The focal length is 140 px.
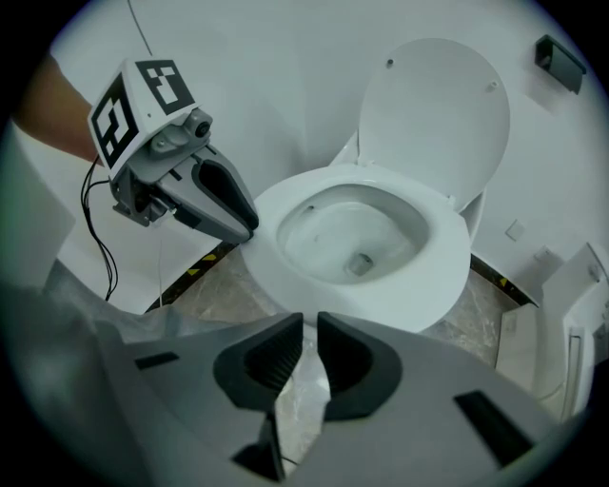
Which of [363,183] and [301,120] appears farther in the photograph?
[301,120]

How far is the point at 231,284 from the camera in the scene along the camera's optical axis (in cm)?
60.9

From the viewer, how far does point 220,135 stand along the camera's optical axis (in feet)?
1.537

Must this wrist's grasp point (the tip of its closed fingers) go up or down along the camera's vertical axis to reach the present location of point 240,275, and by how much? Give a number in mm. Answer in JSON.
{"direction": "down", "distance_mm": 103}

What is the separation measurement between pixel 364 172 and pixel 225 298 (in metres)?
0.719

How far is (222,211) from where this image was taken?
0.341 feet

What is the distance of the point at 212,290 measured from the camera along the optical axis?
0.587 meters

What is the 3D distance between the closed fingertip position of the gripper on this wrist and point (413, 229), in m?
0.336

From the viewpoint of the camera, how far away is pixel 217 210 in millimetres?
100

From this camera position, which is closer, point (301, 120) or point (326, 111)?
point (326, 111)

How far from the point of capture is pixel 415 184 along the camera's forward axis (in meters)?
0.297

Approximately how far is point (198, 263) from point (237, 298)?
0.260 meters

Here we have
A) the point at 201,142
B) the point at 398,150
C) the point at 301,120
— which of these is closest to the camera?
the point at 201,142

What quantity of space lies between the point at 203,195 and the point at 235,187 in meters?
0.061

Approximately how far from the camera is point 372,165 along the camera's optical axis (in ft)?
1.184

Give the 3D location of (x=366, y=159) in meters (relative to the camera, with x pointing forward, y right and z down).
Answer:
(0.372, 0.170, -0.248)

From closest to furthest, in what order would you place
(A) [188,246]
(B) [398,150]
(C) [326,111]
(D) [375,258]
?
(B) [398,150] → (D) [375,258] → (A) [188,246] → (C) [326,111]

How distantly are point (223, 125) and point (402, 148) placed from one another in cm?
68.2

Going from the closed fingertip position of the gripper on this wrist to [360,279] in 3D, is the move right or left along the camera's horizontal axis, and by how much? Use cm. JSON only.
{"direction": "right", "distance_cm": 17.4}

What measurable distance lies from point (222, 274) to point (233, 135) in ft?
2.167

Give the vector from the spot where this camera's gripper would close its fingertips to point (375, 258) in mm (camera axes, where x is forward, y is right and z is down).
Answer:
(349, 230, -1)

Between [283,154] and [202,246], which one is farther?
[283,154]

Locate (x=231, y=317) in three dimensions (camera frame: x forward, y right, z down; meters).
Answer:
(0.532, -0.336, 0.322)

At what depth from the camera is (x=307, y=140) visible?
813mm

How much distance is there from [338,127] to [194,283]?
1.110 m

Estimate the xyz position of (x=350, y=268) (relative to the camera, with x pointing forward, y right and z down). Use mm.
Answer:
(469, 139, 87)

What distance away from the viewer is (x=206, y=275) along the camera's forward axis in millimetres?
626
